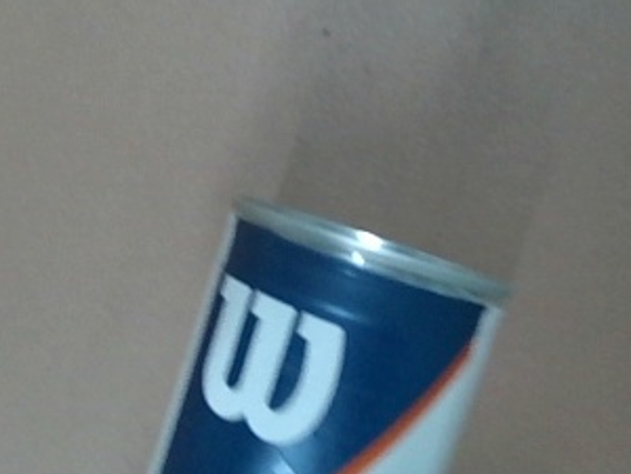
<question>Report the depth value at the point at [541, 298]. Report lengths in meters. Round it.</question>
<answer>About 0.25 meters from the camera.</answer>
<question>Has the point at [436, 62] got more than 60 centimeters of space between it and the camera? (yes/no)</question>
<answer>No.</answer>
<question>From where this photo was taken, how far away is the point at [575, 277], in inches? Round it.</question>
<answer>Estimated at 10 inches.</answer>
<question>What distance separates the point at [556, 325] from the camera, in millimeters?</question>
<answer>It's 250 millimeters away.</answer>
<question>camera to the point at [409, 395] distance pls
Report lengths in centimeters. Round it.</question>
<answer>Estimated at 18 centimeters.</answer>
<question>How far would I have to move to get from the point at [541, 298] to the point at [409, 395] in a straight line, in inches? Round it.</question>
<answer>It comes to 3 inches.</answer>
